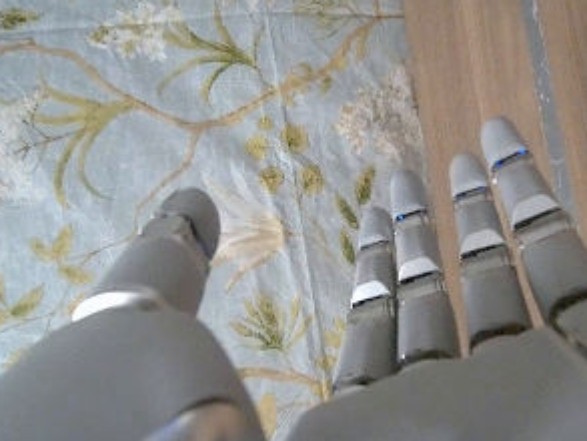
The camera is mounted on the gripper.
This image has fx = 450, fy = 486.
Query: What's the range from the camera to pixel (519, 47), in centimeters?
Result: About 30.7 centimeters
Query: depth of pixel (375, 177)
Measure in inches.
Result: About 20.5 inches
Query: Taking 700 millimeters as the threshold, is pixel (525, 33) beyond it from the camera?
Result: No
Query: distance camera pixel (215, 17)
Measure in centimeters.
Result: About 56.6 centimeters
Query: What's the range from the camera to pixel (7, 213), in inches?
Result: About 19.4 inches
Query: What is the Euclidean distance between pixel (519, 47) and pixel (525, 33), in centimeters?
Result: About 1.1 centimeters
